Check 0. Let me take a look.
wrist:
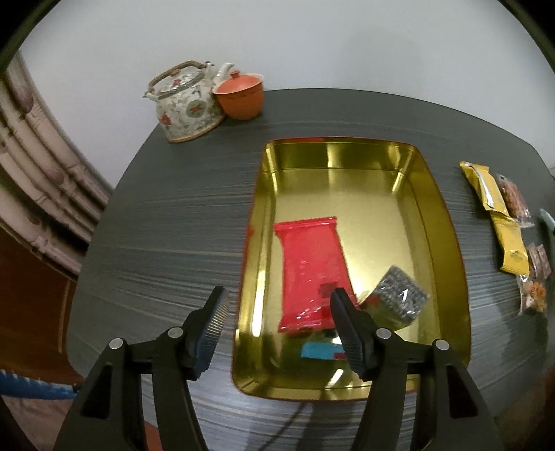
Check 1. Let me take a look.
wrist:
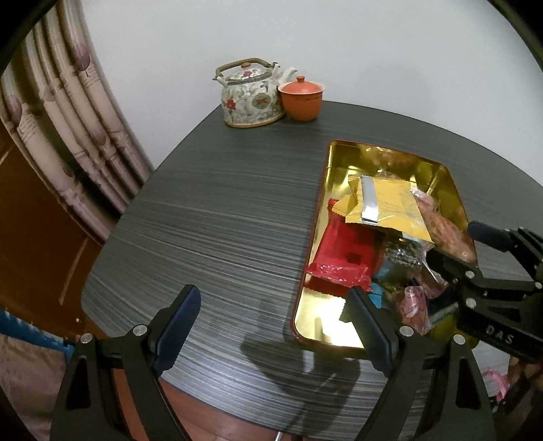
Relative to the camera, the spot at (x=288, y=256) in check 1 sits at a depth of 0.22m.
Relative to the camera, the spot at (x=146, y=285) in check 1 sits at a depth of 0.21m.
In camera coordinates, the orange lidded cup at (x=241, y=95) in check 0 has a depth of 0.29m.
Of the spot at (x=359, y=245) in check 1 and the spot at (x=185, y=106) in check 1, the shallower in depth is the spot at (x=359, y=245) in check 1.
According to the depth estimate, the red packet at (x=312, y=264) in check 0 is 0.17m from the camera.
